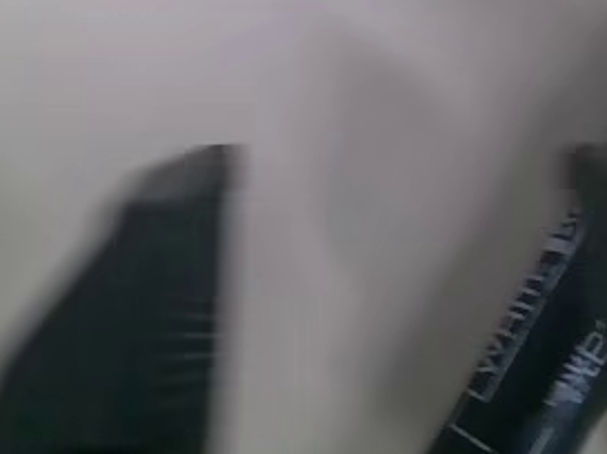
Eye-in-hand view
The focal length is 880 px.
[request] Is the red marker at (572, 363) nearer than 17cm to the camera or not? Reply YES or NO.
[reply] YES
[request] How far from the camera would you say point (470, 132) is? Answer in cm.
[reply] 14.5
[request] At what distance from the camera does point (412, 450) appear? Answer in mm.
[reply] 137
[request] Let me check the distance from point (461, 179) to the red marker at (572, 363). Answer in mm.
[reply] 35
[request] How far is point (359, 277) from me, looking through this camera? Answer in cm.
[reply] 14.1
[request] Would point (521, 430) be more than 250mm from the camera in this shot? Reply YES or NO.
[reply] NO
